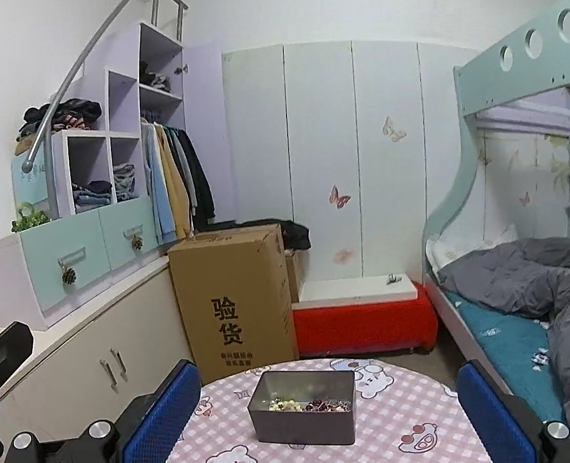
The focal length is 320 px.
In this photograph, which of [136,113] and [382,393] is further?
[136,113]

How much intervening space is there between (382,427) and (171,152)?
1.464 meters

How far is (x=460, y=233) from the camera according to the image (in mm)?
1746

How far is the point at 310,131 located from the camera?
1.791 meters

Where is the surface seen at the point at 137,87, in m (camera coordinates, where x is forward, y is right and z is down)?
(1.291, -0.701, -0.685)

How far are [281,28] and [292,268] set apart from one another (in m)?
1.439

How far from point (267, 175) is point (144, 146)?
0.755 metres

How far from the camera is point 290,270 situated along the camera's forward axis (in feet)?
5.332

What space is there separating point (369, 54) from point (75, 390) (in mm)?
2054

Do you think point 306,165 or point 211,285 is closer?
point 211,285

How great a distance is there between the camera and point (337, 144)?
5.847 feet

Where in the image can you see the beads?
(308, 405)

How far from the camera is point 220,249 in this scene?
1225 millimetres

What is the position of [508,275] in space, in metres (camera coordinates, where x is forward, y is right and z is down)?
(1.231, 1.038, 0.178)

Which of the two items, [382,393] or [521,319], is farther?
[521,319]

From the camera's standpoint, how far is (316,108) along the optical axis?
176.0cm

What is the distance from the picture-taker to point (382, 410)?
1.364ft

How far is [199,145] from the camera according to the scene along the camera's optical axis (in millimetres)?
1797
